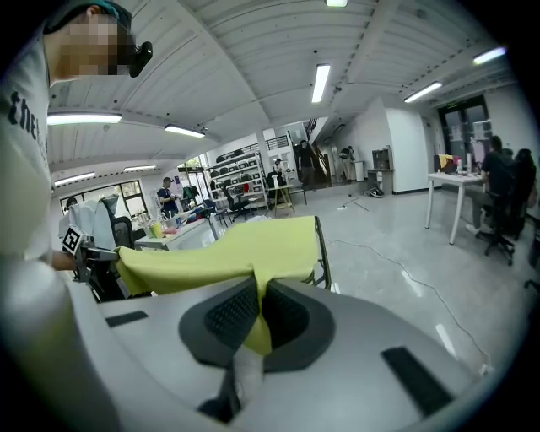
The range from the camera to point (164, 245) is 69 centimeters.
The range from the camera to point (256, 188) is 404 centimeters.
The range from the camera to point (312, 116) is 316 centimeters.
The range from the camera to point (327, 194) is 387 centimeters.
